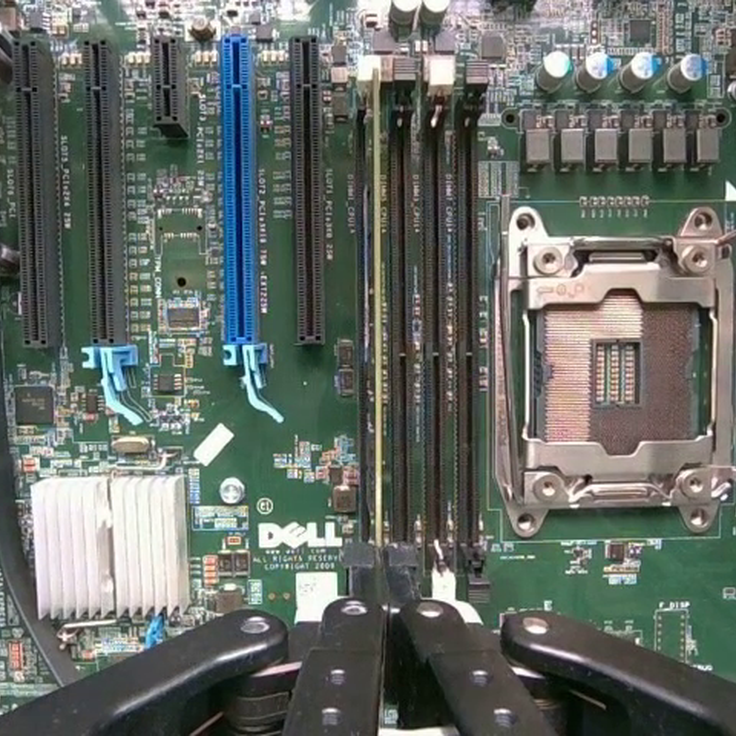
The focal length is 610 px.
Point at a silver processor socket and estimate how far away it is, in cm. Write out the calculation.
Position in the image: (618, 376)
Endpoints: (613, 239), (615, 507)
Apparent span = √((615 − 613)² + (507 − 239)²) = 268 px
Real span ≈ 8.4 cm
Distance from the camera = focal length × real span ÷ apparent span = 610 × 8.4 ÷ 268 = 19.1 cm
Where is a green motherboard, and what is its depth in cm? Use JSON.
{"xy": [195, 229], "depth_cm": 18.8}
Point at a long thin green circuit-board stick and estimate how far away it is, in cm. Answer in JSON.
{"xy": [377, 305], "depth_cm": 18.0}
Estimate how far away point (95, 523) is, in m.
0.182
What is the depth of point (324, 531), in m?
0.193
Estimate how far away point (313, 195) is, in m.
0.184
